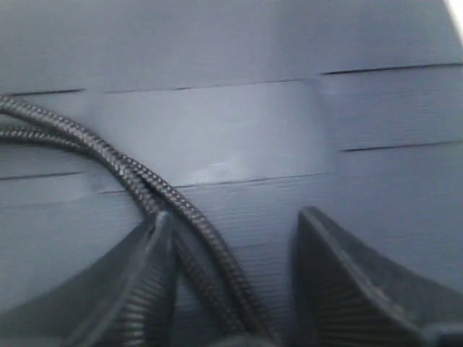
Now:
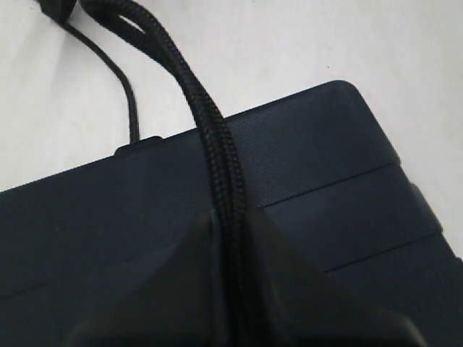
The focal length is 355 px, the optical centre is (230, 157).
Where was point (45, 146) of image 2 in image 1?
out of view
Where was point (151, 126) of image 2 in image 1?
out of view
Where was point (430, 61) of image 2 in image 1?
out of view
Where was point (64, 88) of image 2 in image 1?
out of view
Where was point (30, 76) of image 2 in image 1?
out of view
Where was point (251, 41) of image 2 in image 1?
out of view
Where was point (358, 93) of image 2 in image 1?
out of view
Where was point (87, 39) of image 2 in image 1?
out of view
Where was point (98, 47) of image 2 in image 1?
out of view
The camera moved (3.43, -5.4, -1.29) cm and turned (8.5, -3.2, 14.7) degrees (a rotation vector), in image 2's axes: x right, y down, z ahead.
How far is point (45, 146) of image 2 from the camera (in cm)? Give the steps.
Match in image 1: out of view, so can't triangulate
Depth ≈ 30.0 cm
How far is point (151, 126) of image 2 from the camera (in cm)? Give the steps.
Match in image 1: out of view, so can't triangulate
Depth ≈ 29.2 cm
